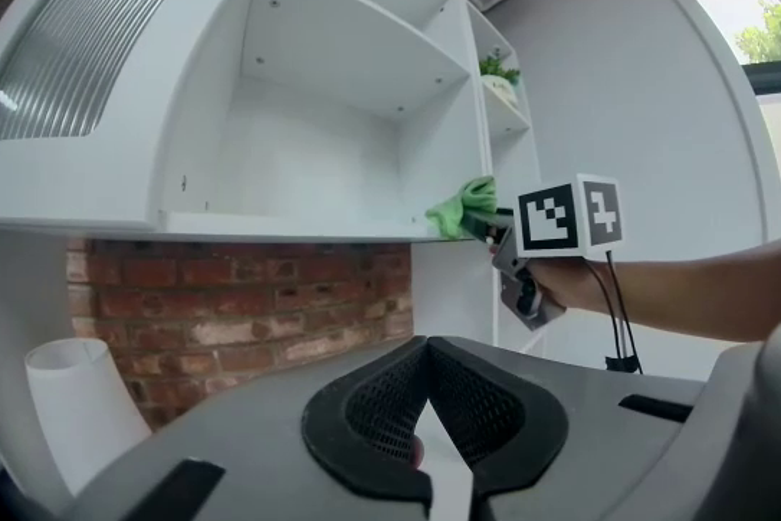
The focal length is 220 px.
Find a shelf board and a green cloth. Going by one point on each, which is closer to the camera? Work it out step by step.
Shelf board: at (507, 120), depth ≈ 53.5 cm
Green cloth: at (478, 195), depth ≈ 28.3 cm
Comparison: 28.3 < 53.5
Closer: green cloth
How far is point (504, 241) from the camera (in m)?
0.22
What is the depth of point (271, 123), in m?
0.34
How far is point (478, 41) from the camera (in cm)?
55.1
